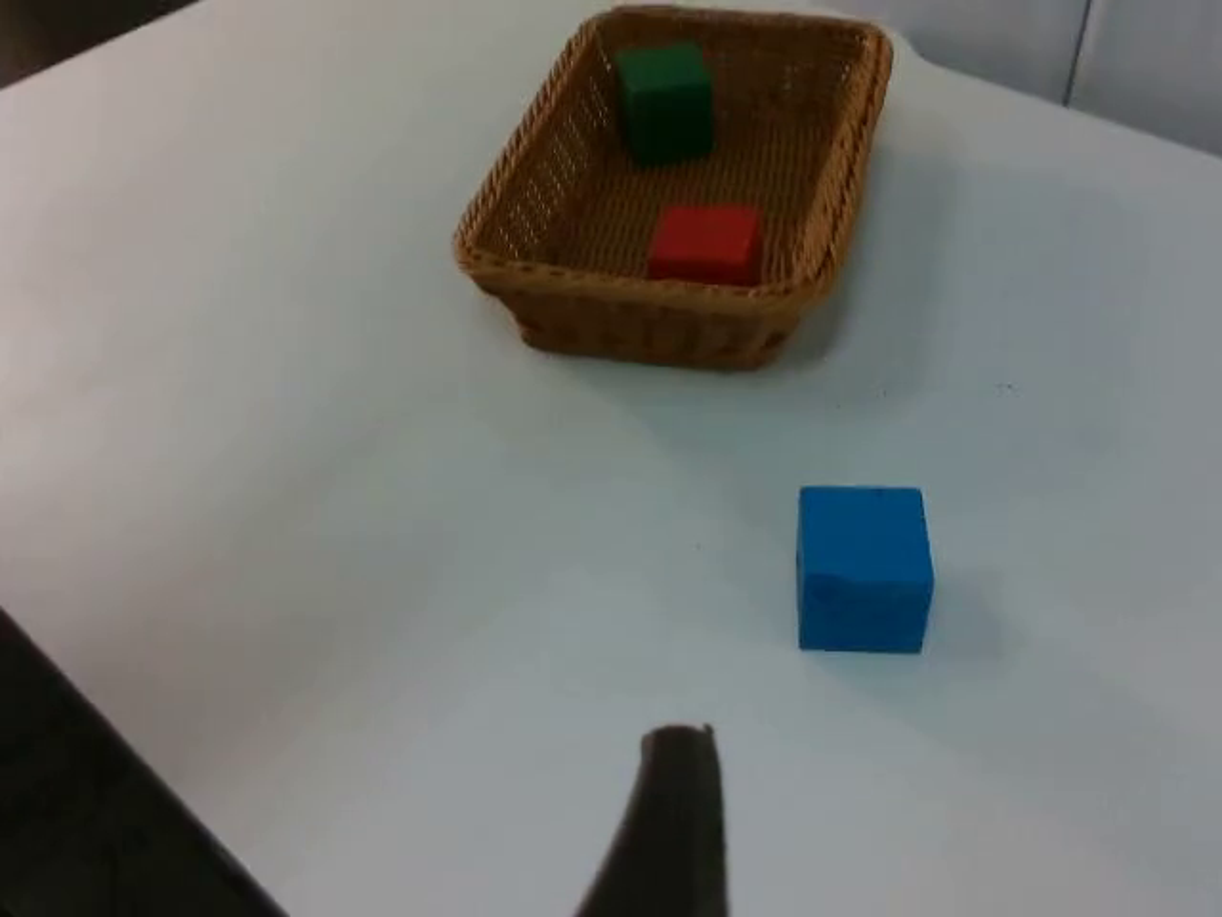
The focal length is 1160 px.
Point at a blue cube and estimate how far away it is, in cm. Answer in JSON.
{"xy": [863, 539], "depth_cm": 45.5}
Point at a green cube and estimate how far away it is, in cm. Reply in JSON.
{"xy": [663, 81], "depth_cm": 68.1}
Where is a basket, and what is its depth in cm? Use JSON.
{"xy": [554, 234], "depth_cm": 66.5}
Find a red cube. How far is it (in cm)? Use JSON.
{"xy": [701, 243], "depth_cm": 56.8}
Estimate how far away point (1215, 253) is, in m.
0.64
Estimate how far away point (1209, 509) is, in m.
0.52
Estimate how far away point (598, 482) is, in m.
0.55
